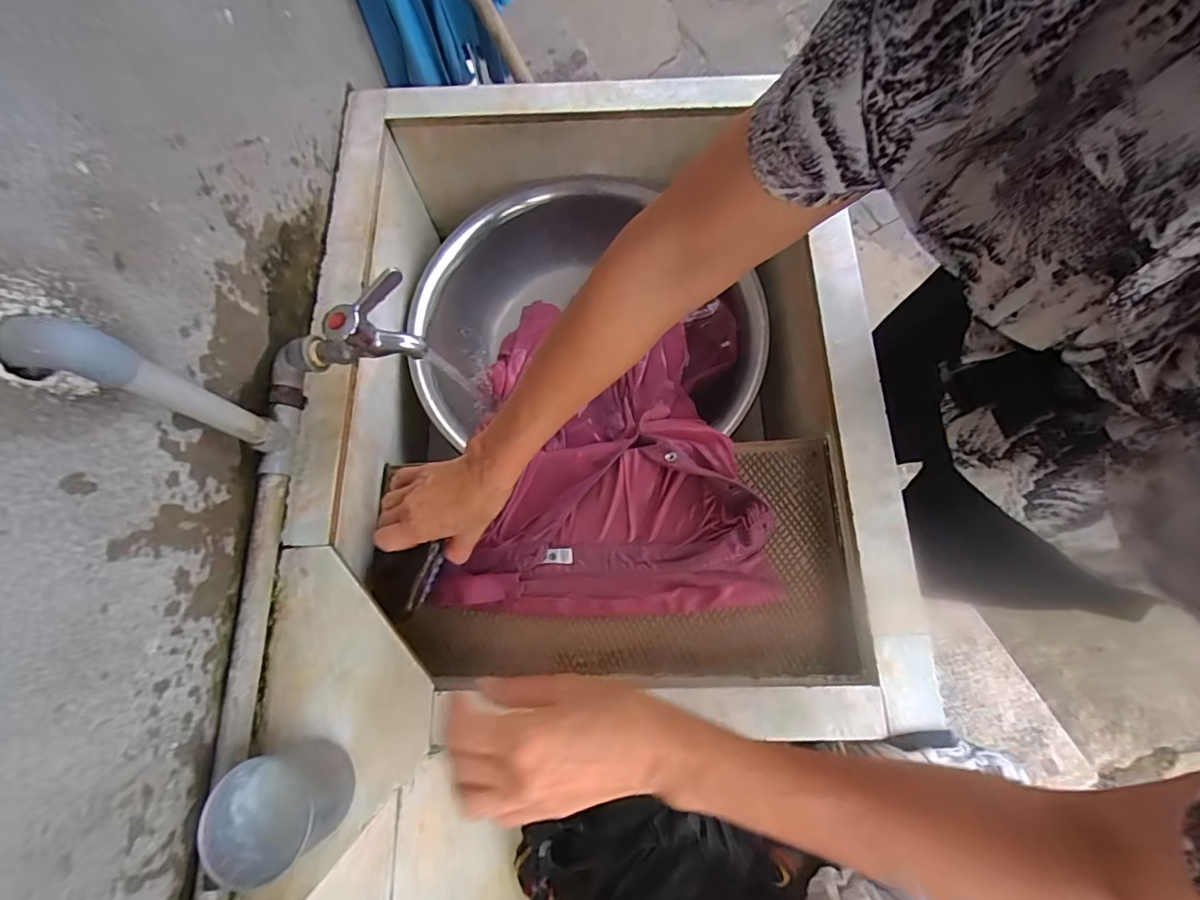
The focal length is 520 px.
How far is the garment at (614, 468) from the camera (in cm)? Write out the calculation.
Endpoints: (429, 592), (781, 592)
Physical size ≈ 36.5 cm
Apparent size = 781 − 429 = 352 px
Distance = focal length × physical size ÷ apparent size = 520 × 36.5 ÷ 352 = 53.9 cm
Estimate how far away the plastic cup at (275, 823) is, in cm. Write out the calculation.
Endpoints: (202, 866), (344, 749)
Physical size ≈ 12.7 cm
Apparent size = √((344 − 202)² + (866 − 749)²) = 184 px
Distance = focal length × physical size ÷ apparent size = 520 × 12.7 ÷ 184 = 35.9 cm
